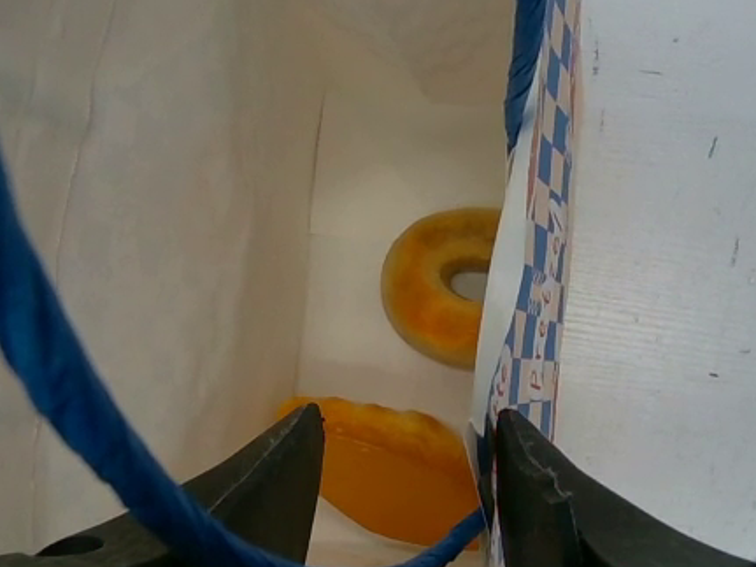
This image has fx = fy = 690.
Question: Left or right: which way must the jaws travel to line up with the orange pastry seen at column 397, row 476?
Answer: Left, judging by the image.

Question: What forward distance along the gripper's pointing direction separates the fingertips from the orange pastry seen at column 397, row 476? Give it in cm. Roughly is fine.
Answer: Around 9cm forward.

